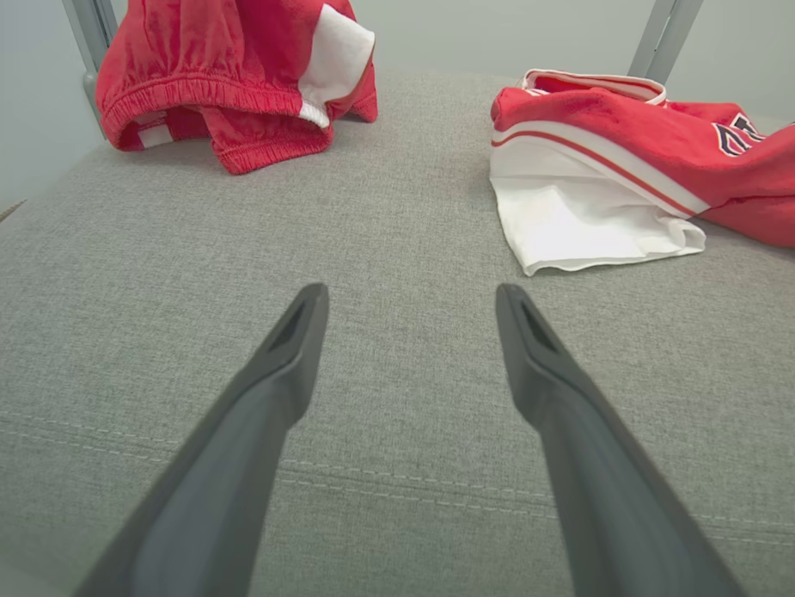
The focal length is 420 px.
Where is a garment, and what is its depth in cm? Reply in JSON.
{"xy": [236, 66], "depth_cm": 25.5}
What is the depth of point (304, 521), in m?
0.182
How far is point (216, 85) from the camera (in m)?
0.249
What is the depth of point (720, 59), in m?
0.709
